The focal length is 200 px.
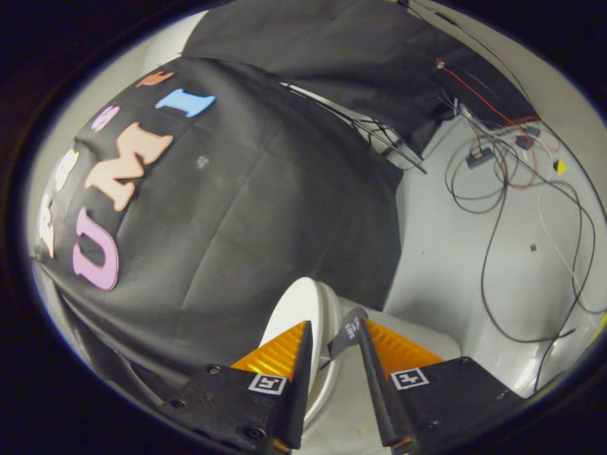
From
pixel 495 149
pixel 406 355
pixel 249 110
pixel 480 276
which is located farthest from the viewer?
pixel 249 110

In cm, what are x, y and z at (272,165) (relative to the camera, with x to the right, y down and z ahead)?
(-10.4, -22.1, 61.3)

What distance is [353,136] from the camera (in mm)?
759

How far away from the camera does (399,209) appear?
2.660ft

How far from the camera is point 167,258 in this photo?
0.52 metres

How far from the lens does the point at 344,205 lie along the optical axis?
2.140 ft

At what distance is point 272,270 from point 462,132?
967 mm

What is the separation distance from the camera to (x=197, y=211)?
1.831 ft

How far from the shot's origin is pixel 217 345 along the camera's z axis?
1.668 feet

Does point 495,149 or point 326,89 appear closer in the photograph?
point 495,149

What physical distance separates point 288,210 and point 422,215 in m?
0.46

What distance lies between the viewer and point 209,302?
20.69 inches

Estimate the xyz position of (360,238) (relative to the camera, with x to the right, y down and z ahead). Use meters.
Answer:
(0.184, 0.041, 0.646)

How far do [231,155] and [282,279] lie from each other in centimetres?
47.1

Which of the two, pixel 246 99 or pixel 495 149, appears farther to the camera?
pixel 246 99

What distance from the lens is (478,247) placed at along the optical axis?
1.115 ft

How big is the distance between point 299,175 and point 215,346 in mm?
697

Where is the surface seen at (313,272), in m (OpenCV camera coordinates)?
(0.029, 0.152, 0.596)

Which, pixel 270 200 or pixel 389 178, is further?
pixel 389 178

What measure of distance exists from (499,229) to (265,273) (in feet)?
2.06

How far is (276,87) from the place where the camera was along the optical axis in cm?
67.8

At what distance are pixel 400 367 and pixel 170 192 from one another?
71.3 cm

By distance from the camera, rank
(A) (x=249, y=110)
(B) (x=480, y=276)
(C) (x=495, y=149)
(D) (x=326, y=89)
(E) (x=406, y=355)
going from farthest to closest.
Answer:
(D) (x=326, y=89) > (A) (x=249, y=110) > (C) (x=495, y=149) > (B) (x=480, y=276) > (E) (x=406, y=355)
